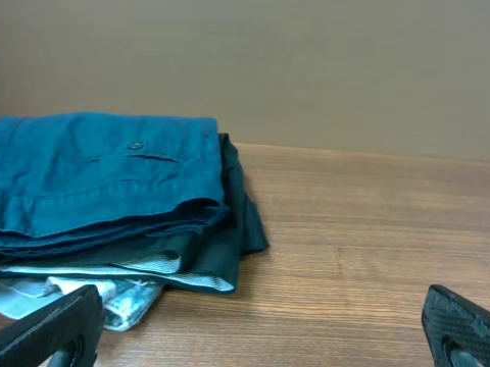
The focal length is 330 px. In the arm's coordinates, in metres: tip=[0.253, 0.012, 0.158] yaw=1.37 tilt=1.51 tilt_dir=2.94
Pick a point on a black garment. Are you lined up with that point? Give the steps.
Black garment: pixel (240, 220)
Going straight down, the gripper lands: below the image
Error right in the image ≈ -0.017 m
Error up in the image ≈ 0.201 m
Image right, in the arm's axes = (cos(yaw), sin(yaw)) = (cos(1.37), sin(1.37)) = (0.199, 0.980)
Image up, in the arm's axes = (-sin(yaw), cos(yaw)) = (-0.980, 0.199)
Move = error right * image right + error up * image up = -0.017 * (0.199, 0.980) + 0.201 * (-0.980, 0.199) = (-0.200, 0.023) m
Goal = tip + move = (0.253, 0.012) + (-0.200, 0.023) = (0.053, 0.035) m
Distance to move = sqrt((-0.200)^2 + 0.023^2) = 0.201 m
Lined up (within 0.02 m)? 0.201 >= 0.02, so no
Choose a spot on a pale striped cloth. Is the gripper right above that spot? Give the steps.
Pale striped cloth: pixel (129, 303)
Going straight down, the gripper lands: below the image
Error right in the image ≈ -0.100 m
Error up in the image ≈ 0.115 m
Image right, in the arm's axes = (cos(yaw), sin(yaw)) = (cos(1.37), sin(1.37)) = (0.199, 0.980)
Image up, in the arm's axes = (-sin(yaw), cos(yaw)) = (-0.980, 0.199)
Move = error right * image right + error up * image up = -0.100 * (0.199, 0.980) + 0.115 * (-0.980, 0.199) = (-0.133, -0.075) m
Goal = tip + move = (0.253, 0.012) + (-0.133, -0.075) = (0.120, -0.063) m
Distance to move = sqrt((-0.133)^2 + (-0.075)^2) = 0.153 m
Lined up (within 0.02 m)? 0.153 >= 0.02, so no
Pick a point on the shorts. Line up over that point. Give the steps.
Shorts: pixel (82, 174)
Going straight down, the gripper lands: below the image
Error right in the image ≈ -0.164 m
Error up in the image ≈ 0.199 m
Image right, in the arm's axes = (cos(yaw), sin(yaw)) = (cos(1.37), sin(1.37)) = (0.199, 0.980)
Image up, in the arm's axes = (-sin(yaw), cos(yaw)) = (-0.980, 0.199)
Move = error right * image right + error up * image up = -0.164 * (0.199, 0.980) + 0.199 * (-0.980, 0.199) = (-0.228, -0.121) m
Goal = tip + move = (0.253, 0.012) + (-0.228, -0.121) = (0.025, -0.109) m
Distance to move = sqrt((-0.228)^2 + (-0.121)^2) = 0.258 m
Lined up to begin with (within 0.02 m)? 0.258 >= 0.02, so no
